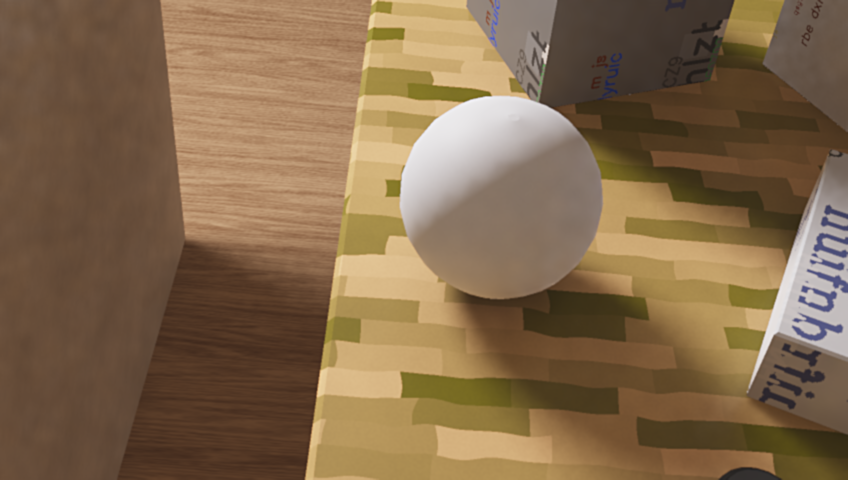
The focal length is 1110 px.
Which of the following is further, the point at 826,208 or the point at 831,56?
the point at 831,56

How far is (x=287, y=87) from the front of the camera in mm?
1492

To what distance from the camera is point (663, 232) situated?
34.8cm

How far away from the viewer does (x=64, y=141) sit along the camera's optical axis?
794 millimetres

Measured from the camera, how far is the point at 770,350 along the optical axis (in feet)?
0.945

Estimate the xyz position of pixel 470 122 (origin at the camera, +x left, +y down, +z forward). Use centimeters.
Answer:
(-1.2, -3.1, 29.3)

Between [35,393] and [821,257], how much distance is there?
0.614 m

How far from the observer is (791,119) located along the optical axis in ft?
1.302

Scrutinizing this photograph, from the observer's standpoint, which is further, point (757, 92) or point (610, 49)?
point (757, 92)

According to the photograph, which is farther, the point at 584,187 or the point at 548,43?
the point at 548,43

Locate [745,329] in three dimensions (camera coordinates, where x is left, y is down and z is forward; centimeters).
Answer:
(-9.3, 2.6, 32.1)

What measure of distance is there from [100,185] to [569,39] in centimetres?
61.2

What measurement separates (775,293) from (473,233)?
4.14 inches

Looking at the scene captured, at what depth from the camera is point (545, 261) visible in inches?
11.49

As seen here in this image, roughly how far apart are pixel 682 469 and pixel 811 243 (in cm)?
7.6

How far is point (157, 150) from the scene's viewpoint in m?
1.092

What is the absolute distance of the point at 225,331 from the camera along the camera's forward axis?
3.854ft
